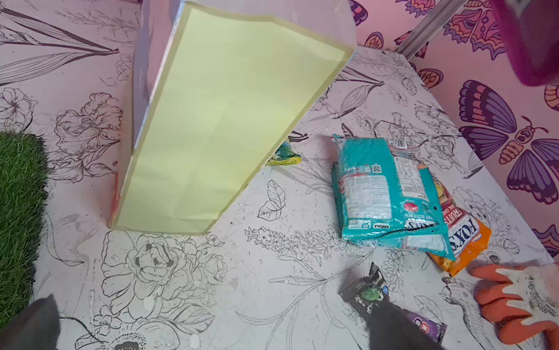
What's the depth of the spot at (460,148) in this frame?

Roughly 80.8 cm.

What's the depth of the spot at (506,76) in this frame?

Roughly 82.4 cm.

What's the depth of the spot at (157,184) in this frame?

Roughly 26.4 cm.

